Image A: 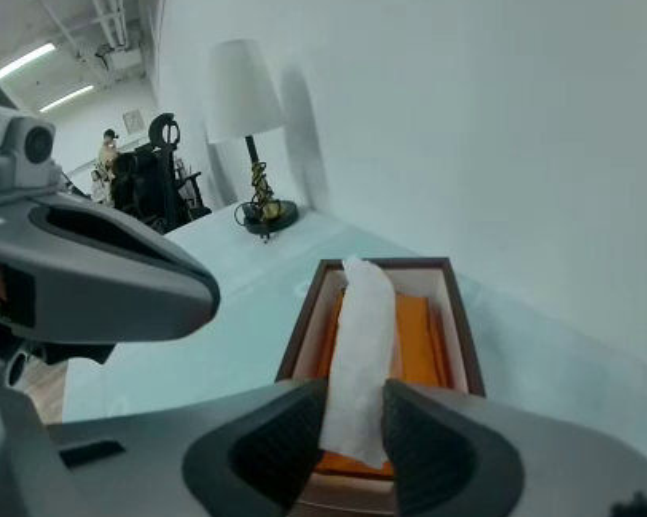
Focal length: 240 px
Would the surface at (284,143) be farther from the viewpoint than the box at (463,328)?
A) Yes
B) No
A) Yes
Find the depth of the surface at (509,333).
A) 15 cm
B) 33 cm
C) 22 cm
C) 22 cm
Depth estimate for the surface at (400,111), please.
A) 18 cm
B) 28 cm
B) 28 cm
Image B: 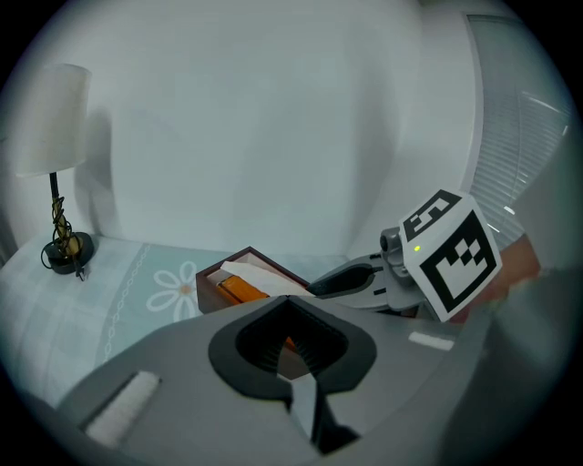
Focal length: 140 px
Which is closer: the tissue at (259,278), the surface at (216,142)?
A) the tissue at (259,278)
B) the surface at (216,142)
A) the tissue at (259,278)
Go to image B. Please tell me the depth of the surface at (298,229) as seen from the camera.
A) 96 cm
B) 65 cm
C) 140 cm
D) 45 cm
D) 45 cm
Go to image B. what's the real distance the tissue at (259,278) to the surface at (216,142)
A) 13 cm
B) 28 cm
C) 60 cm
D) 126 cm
B) 28 cm
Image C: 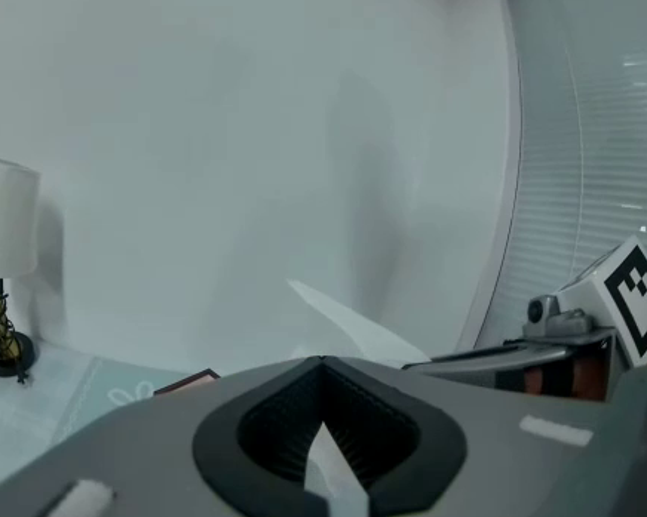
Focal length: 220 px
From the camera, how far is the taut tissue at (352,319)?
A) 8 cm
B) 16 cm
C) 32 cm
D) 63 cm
B) 16 cm
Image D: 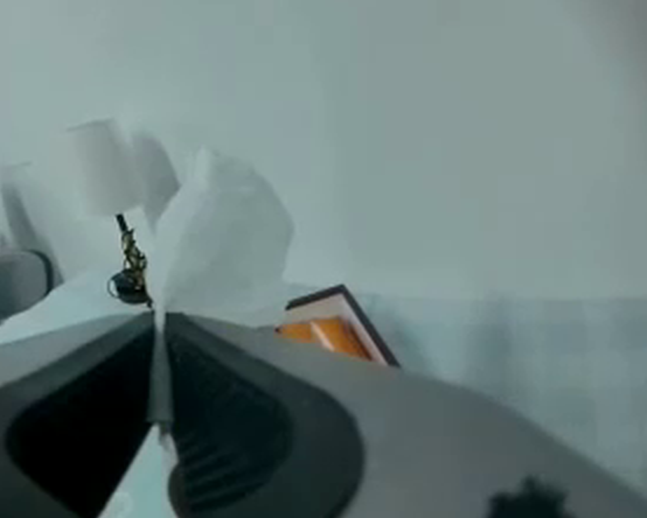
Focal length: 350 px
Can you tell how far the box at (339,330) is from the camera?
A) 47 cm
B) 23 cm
A) 47 cm
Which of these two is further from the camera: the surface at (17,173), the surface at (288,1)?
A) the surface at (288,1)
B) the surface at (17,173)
B) the surface at (17,173)
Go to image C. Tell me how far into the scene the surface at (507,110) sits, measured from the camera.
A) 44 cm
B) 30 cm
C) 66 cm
A) 44 cm
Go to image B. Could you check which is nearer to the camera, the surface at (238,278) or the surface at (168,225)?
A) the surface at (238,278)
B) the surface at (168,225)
A) the surface at (238,278)
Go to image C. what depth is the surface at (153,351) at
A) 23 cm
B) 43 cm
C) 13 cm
B) 43 cm
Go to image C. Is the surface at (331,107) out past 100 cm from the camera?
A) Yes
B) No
B) No
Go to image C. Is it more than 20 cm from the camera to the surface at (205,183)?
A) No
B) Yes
B) Yes
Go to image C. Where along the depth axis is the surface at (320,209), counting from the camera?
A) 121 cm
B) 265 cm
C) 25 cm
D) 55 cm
D) 55 cm
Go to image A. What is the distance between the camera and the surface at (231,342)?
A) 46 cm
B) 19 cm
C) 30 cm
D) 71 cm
C) 30 cm
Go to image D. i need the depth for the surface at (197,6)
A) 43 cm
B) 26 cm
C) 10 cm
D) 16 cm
A) 43 cm
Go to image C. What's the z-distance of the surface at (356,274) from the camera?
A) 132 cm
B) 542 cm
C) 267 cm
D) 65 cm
D) 65 cm
